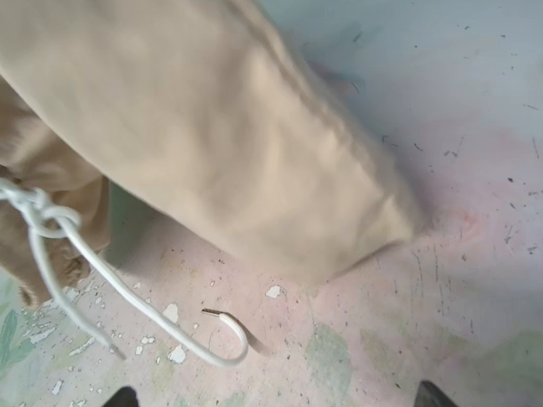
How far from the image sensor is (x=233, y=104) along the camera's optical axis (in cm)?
13.2

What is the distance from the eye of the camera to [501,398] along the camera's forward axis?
0.183 m

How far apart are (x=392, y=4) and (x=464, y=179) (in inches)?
9.76

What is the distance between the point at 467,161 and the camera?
26.0 centimetres

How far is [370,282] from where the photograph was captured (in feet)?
0.792

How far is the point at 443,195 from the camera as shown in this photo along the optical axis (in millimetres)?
253

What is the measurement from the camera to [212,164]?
0.145 metres

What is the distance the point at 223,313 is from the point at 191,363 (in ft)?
0.144

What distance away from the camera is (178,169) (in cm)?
14.2

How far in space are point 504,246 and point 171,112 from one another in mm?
224

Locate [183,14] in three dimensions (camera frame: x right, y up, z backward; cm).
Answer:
(-3.0, 6.0, -11.2)

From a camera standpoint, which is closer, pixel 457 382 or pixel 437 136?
pixel 457 382

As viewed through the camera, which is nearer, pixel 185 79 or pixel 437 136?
pixel 185 79

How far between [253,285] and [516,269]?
186 mm

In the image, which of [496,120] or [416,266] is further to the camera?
[496,120]

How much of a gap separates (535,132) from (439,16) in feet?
0.564

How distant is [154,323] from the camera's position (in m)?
0.297

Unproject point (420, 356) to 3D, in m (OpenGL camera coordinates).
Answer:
(0.094, -0.091, -0.208)

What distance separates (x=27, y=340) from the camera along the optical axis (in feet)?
1.144

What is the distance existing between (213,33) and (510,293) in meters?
0.221

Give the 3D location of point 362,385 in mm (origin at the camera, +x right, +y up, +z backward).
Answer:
(59, -111, -212)

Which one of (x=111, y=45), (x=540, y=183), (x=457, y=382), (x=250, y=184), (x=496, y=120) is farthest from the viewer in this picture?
(x=496, y=120)

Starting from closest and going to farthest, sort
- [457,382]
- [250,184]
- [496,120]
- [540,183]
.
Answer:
[250,184]
[457,382]
[540,183]
[496,120]
